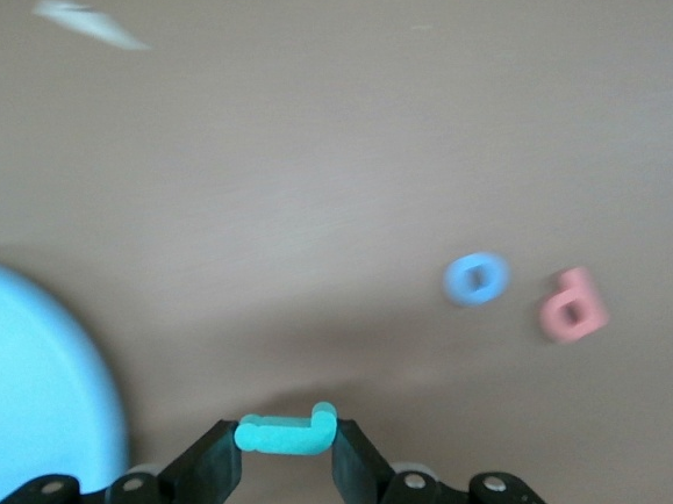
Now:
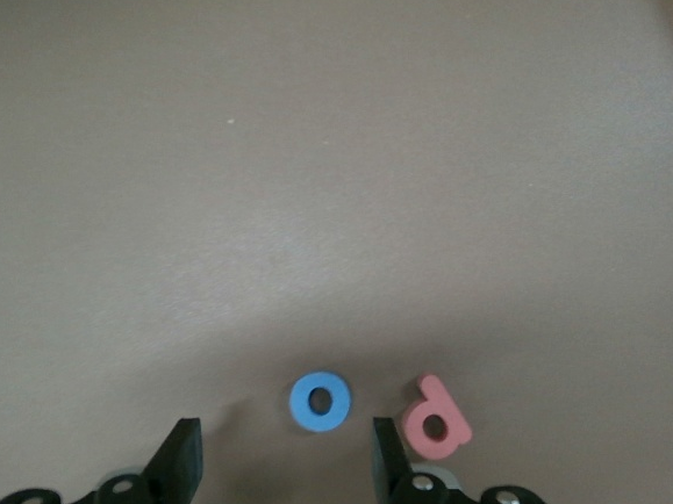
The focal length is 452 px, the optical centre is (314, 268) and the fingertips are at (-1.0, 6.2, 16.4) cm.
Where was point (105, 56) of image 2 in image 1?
out of view
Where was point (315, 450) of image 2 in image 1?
[465, 321]
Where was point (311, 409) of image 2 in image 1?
[466, 286]
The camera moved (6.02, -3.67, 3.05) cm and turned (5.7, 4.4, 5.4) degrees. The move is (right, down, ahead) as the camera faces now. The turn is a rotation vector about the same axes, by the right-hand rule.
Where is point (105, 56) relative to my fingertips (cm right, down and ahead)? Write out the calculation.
Same point in image 1: out of view, so can't triangulate
Depth by eye ~ 20.7 cm
Right of the camera ~ -9.7 cm
Down from the camera ~ -9.9 cm
From the fingertips = (right, down, depth) - fingertips = (-9.7, -9.9, 20.7) - (-1.0, 6.2, 16.4) = (-8.7, -16.1, 4.3) cm
Is that point where the fingertips would close? no
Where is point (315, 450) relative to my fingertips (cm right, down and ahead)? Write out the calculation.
Same point in image 1: (465, 321)
Lens distortion: small
With the camera's turn undone = (465, 321) rotated by (-5.7, -4.4, -5.4) degrees = (436, 353)
Shift in x = 436 - 315 = 121 px
Pixels from centre = 436 - 314 = 122 px
Depth = (focal length * move right - pixels from centre * move ahead) / shift = (452 * 6.02 - 122 * 3.05) / 121 = (2721.04 - 372.1) / 121 = 2348.94 / 121 = 19.4 cm
Right of the camera = (x - centre x) * depth / focal length = (315 - 314) * 19.4 / 452 = 0.0 cm
Down from the camera = (y - centre y) * depth / focal length = (450 - 268) * 19.4 / 452 = 7.8 cm
From the fingertips = (right, down, depth) - fingertips = (0.0, 7.8, 19.4) - (-1.0, 6.2, 16.4) = (1.0, 1.6, 3.0) cm
Is that point where the fingertips would close? no
